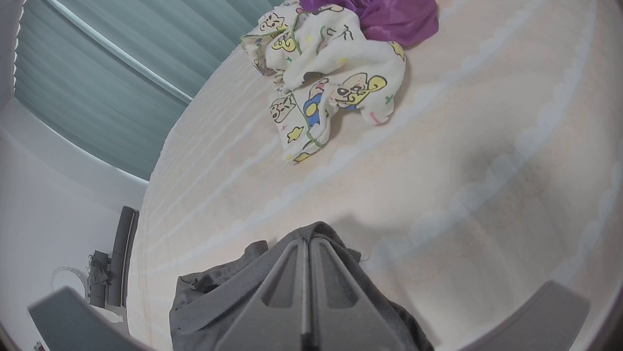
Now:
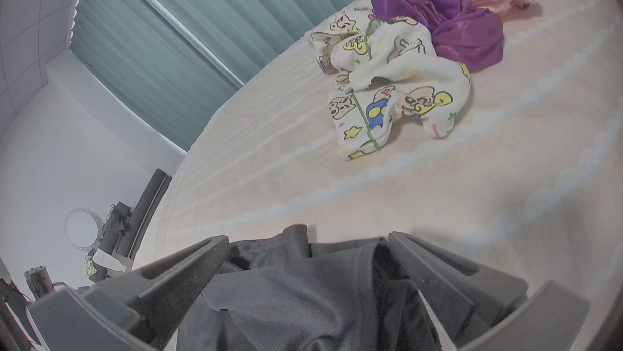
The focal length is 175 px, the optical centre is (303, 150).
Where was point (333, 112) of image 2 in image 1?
[274, 116]
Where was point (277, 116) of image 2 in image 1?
[224, 129]
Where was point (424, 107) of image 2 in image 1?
[357, 96]
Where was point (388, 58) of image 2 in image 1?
[317, 51]
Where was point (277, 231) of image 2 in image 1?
[242, 251]
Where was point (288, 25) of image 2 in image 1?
[229, 31]
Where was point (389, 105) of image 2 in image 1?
[323, 100]
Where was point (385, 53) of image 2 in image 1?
[314, 46]
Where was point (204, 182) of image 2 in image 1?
[169, 212]
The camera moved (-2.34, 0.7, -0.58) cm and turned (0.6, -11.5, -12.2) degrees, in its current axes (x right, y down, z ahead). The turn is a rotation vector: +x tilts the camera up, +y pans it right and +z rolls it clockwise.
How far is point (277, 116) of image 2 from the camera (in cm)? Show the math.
Same point in image 1: (224, 129)
Lens distortion: small
Without the rotation = (224, 129) rotated by (-0.6, 11.5, 12.2) degrees = (269, 121)
Parallax in x = 269 - 277 = -8 px, too small to triangulate
Depth by eye ≈ 38.3 cm
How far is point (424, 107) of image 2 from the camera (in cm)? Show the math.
Same point in image 1: (357, 96)
Lens distortion: too large to triangulate
Depth by eye ≈ 12.1 cm
